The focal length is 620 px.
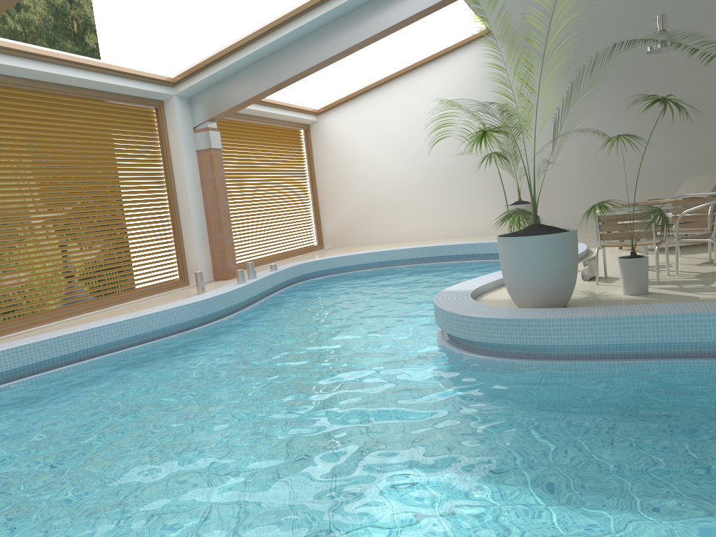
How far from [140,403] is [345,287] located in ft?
17.8

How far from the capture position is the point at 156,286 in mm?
9528

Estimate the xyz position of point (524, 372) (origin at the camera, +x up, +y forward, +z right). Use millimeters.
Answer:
(-739, 4414, 1182)

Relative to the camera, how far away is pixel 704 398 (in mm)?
3553

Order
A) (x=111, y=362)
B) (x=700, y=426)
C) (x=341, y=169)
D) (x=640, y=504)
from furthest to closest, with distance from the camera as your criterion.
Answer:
1. (x=341, y=169)
2. (x=111, y=362)
3. (x=700, y=426)
4. (x=640, y=504)

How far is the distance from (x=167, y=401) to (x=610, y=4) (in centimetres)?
1161

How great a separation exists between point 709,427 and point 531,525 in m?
1.33

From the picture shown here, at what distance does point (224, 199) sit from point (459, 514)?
8.57 metres

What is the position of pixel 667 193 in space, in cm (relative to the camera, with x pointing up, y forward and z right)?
(149, 1226, 612)

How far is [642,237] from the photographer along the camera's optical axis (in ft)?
19.4

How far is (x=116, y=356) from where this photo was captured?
653 centimetres

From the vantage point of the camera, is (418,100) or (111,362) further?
(418,100)

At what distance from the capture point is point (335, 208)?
1492cm

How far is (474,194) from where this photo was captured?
13.6 metres

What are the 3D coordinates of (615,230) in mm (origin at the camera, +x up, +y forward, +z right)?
(370, 6014, 2499)

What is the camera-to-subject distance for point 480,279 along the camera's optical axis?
679 cm

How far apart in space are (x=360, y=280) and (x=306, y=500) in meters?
7.72

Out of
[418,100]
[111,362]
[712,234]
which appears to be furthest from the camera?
[418,100]

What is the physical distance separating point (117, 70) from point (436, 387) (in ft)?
22.2

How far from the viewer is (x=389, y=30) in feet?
29.3

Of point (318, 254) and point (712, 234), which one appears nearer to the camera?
point (712, 234)

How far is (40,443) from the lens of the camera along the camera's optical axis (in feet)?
13.3

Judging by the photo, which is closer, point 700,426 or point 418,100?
point 700,426
